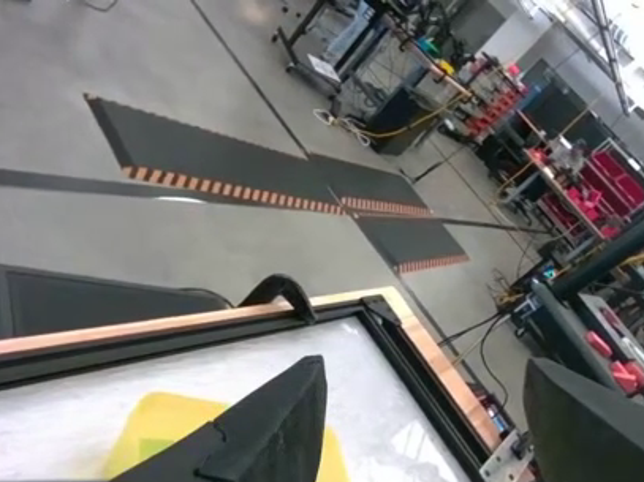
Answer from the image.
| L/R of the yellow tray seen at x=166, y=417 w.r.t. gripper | Left. |
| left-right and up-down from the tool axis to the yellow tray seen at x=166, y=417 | 6.7 in left; 6.5 in down. |
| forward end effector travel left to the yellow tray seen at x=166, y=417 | 9.0 in. |
